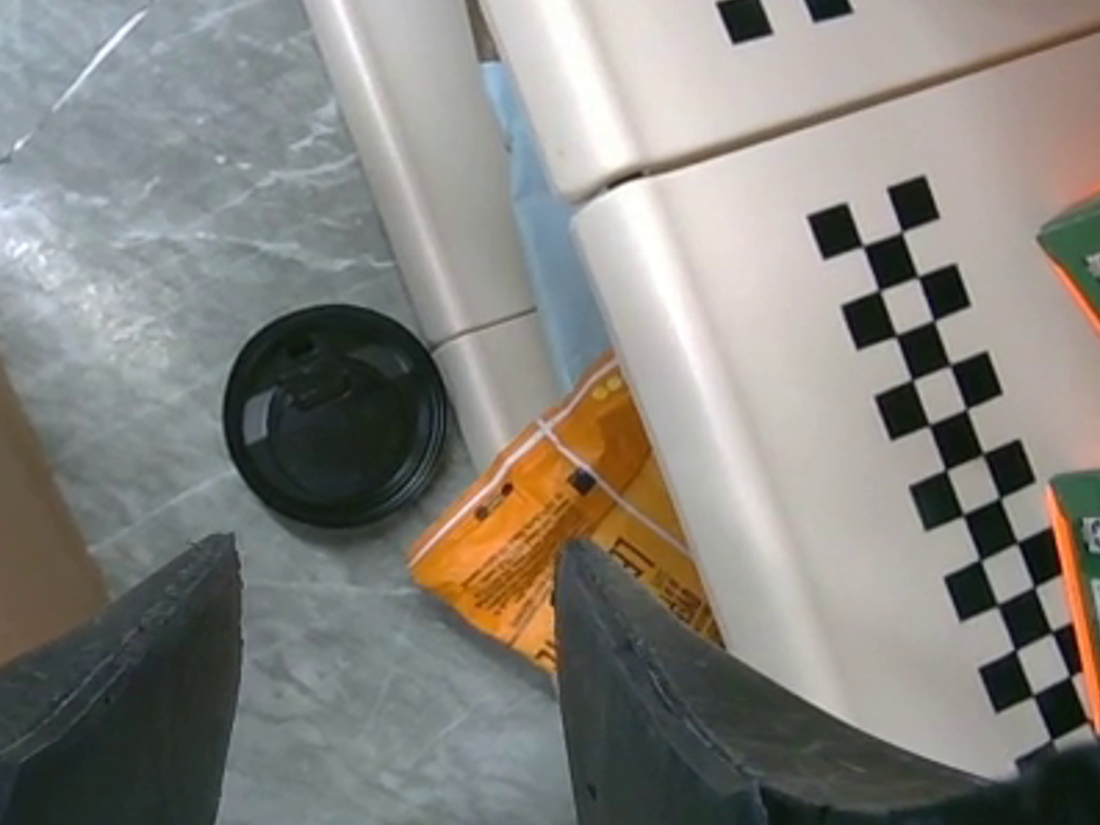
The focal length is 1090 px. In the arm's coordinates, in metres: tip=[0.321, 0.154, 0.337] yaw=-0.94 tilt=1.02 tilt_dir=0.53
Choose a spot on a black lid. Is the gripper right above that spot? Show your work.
Black lid: pixel (336, 413)
Where the gripper would land: (300, 565)
Gap right in the picture ~ 0.012 m
Gap up in the picture ~ 0.063 m
Picture right, in the arm's axes = (cos(yaw), sin(yaw)) = (cos(-0.94), sin(-0.94)) = (0.590, -0.808)
Picture up, in the arm's axes = (-sin(yaw), cos(yaw)) = (0.808, 0.590)
Move = gap right * picture right + gap up * picture up = 0.012 * (0.590, -0.808) + 0.063 * (0.808, 0.590) = (0.058, 0.027) m
New position = tip + move = (0.321, 0.154) + (0.058, 0.027) = (0.379, 0.181) m
Length of the move = sqrt(0.058**2 + 0.027**2) = 0.064 m
Lined up (within 0.02 m)? 0.064 >= 0.02, so no
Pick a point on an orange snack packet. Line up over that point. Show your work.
Orange snack packet: pixel (574, 477)
Where the gripper would land: (300, 565)
Gap right in the picture ~ 0.101 m
Gap up in the picture ~ 0.034 m
Picture right, in the arm's axes = (cos(yaw), sin(yaw)) = (cos(-0.94), sin(-0.94)) = (0.590, -0.808)
Picture up, in the arm's axes = (-sin(yaw), cos(yaw)) = (0.808, 0.590)
Move = gap right * picture right + gap up * picture up = 0.101 * (0.590, -0.808) + 0.034 * (0.808, 0.590) = (0.087, -0.062) m
New position = tip + move = (0.321, 0.154) + (0.087, -0.062) = (0.408, 0.092) m
Length of the move = sqrt(0.087**2 + (-0.062)**2) = 0.107 m
Lined up already (within 0.02 m)? 0.107 >= 0.02, so no
